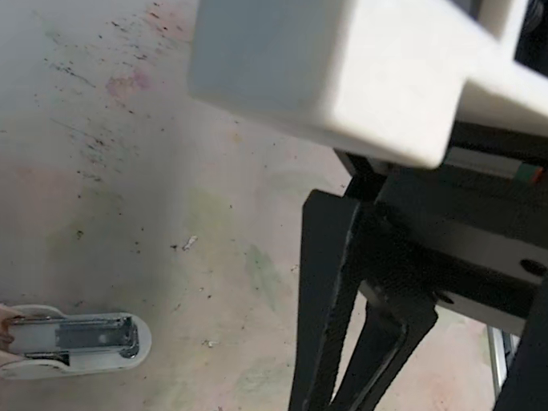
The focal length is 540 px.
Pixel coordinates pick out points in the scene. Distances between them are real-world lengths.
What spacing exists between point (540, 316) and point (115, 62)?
1.060 ft

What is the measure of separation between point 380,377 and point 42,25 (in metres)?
0.306

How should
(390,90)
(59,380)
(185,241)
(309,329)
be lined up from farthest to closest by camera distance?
(185,241)
(59,380)
(309,329)
(390,90)

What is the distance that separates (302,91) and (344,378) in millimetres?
106

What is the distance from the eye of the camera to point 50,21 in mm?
375

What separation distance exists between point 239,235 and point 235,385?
0.088 m

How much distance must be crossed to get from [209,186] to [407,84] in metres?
0.291

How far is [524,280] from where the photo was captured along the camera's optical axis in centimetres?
12.8

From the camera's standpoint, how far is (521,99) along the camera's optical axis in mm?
92

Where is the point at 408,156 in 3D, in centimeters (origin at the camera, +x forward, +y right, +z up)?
(7.5, 1.9, 0.6)

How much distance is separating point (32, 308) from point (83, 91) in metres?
0.135

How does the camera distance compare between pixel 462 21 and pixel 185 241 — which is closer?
pixel 462 21

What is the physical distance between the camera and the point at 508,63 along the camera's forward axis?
84mm

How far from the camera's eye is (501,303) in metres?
0.139

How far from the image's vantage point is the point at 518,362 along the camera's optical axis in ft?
0.349

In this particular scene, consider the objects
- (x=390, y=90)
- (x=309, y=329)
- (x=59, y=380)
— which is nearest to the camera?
(x=390, y=90)

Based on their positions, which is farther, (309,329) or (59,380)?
(59,380)

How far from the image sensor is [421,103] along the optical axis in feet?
0.239

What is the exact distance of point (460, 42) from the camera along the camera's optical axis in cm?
7.5

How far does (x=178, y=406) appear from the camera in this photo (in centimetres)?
28.9

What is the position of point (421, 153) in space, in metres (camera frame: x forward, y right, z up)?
(0.075, 0.021, 0.007)

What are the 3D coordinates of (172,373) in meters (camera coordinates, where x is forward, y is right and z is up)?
(0.296, -0.052, -0.086)

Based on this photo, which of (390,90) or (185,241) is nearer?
(390,90)
